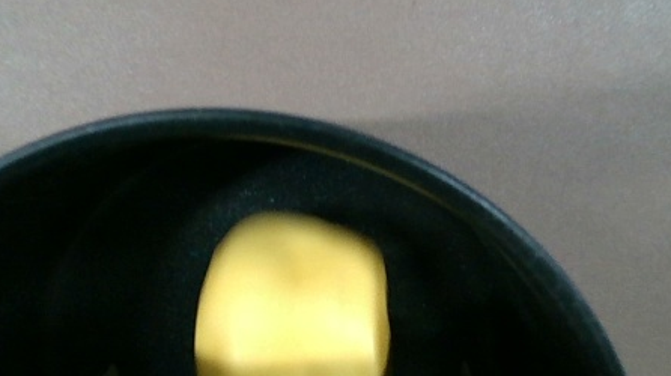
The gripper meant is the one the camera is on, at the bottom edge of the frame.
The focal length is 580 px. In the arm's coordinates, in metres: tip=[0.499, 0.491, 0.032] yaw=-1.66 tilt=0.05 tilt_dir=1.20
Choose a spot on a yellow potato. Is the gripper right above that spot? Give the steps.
Yellow potato: pixel (288, 325)
Where the gripper would land: (291, 373)
Error right in the image: about 0.001 m
Error up in the image: about 0.020 m
Image right, in the arm's axes = (cos(yaw), sin(yaw)) = (cos(-1.66), sin(-1.66)) = (-0.089, -0.996)
Image up, in the arm's axes = (-sin(yaw), cos(yaw)) = (0.996, -0.089)
Move = error right * image right + error up * image up = 0.001 * (-0.089, -0.996) + 0.020 * (0.996, -0.089) = (0.020, -0.003) m
New position = tip + move = (0.499, 0.491) + (0.020, -0.003) = (0.519, 0.488) m
Length of the move = sqrt(0.020^2 + (-0.003)^2) = 0.02022 m
Lined up (within 0.02 m)? 0.02022 >= 0.02, so no
